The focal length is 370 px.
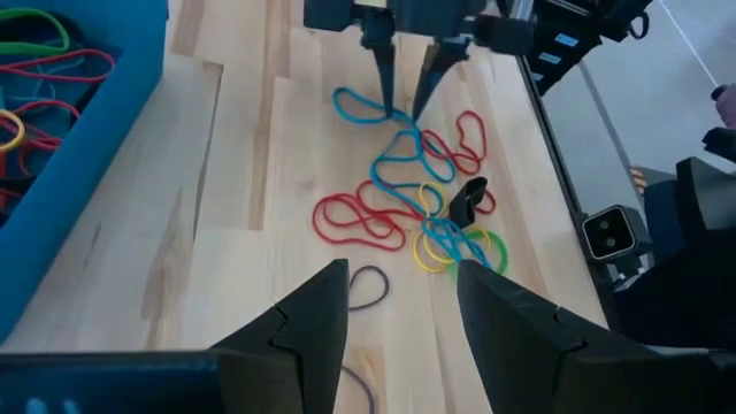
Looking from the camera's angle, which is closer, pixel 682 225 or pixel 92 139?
pixel 92 139

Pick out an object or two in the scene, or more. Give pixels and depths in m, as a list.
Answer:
- bin [79,150]: 0.197 m

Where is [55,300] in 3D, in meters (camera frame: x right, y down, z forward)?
(-0.177, 0.051, 0.206)

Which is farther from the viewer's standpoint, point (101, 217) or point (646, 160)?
point (646, 160)

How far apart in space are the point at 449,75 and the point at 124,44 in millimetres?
321

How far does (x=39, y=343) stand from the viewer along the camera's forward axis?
0.196 m

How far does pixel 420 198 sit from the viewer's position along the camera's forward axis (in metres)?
0.334

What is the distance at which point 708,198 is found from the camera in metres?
1.010

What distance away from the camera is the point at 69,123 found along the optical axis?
0.242 metres

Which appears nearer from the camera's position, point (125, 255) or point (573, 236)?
point (125, 255)

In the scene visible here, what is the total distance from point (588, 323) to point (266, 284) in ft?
0.714

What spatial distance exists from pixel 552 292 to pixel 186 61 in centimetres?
38.1

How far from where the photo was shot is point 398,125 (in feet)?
1.205

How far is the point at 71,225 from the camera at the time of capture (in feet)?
0.728

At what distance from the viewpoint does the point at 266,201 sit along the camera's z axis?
0.919 ft

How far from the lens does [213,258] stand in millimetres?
248

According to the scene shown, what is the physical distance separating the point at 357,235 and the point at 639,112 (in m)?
2.876

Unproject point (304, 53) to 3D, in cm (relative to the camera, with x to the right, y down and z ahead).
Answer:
(-6.6, -15.5, 36.6)
